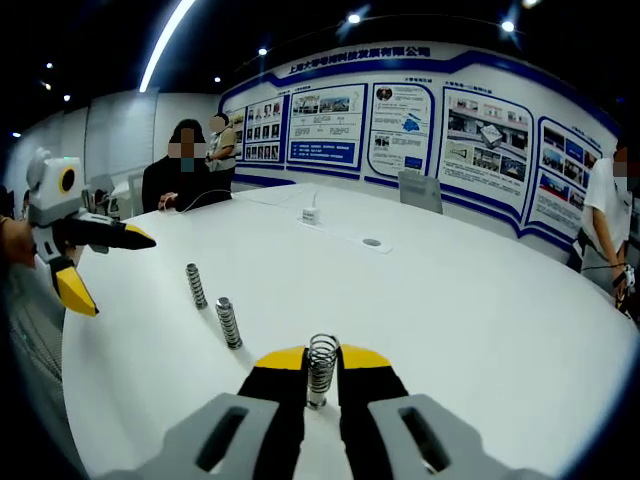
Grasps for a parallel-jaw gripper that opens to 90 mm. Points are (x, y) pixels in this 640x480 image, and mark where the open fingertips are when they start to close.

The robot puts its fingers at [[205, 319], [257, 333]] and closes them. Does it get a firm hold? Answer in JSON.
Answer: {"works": true}

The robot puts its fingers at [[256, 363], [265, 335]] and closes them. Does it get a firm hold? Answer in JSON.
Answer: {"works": false, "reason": "misses"}

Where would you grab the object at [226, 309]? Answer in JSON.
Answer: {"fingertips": [[223, 338], [235, 315]]}

